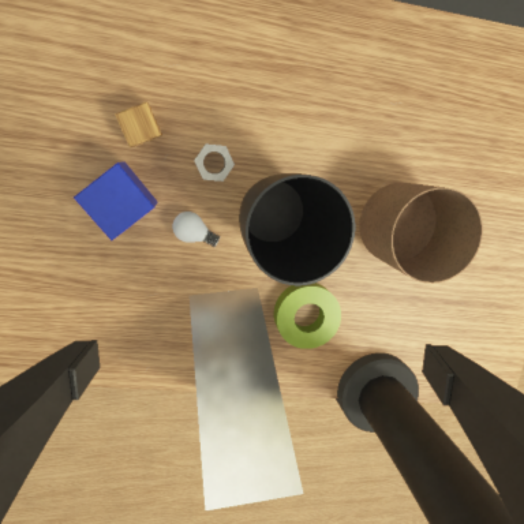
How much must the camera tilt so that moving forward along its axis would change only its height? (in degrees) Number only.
16
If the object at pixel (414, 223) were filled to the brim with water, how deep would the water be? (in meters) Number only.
0.08
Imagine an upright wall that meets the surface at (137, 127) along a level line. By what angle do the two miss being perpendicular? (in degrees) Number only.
0
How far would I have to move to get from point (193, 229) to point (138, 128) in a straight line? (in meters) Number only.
0.10
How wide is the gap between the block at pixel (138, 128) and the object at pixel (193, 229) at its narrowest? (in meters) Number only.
0.07
